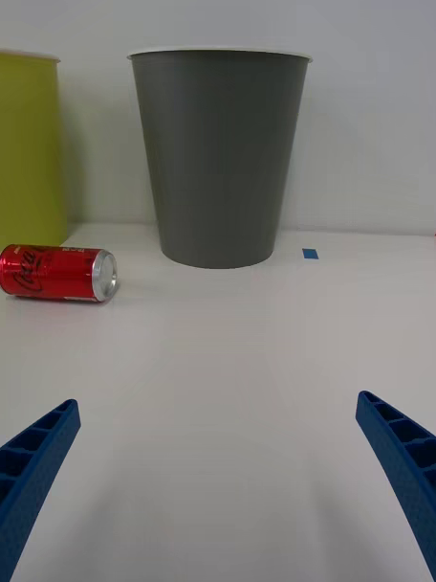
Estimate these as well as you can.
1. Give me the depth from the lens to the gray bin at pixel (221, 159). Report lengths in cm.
~40.0cm
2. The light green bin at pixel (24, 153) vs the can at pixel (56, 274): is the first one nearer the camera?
no
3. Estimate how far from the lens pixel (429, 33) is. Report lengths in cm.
~49.2cm
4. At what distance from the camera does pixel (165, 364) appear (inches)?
~11.7in
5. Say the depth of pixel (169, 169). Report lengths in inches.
~16.6in
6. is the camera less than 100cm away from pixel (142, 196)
yes
